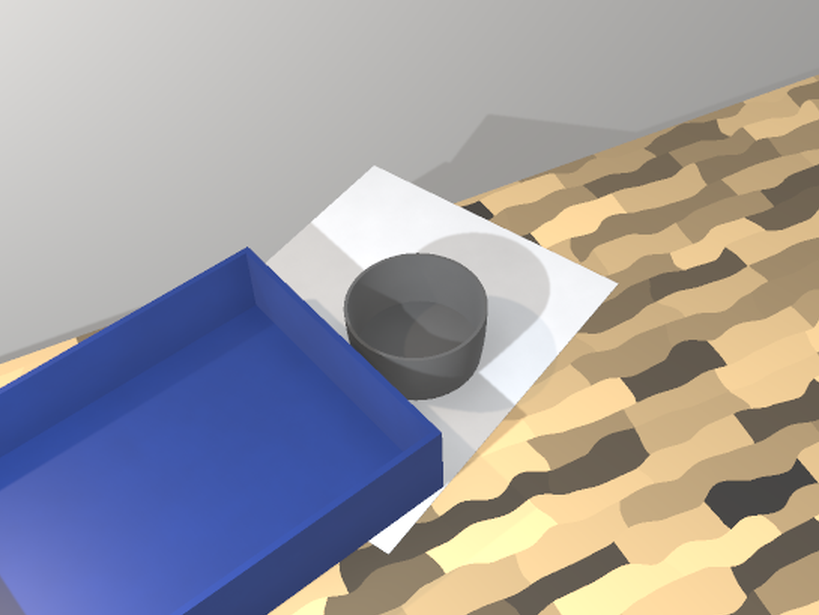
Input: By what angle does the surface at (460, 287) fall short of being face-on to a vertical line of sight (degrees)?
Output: 86
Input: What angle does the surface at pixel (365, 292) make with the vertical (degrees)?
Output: 4
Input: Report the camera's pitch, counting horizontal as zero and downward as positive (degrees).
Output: 48
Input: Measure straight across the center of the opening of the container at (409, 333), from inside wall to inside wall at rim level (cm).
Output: 13
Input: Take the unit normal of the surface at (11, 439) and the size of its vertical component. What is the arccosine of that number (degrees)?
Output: 89
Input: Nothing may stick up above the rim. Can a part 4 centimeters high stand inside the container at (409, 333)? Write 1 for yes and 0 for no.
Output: 1
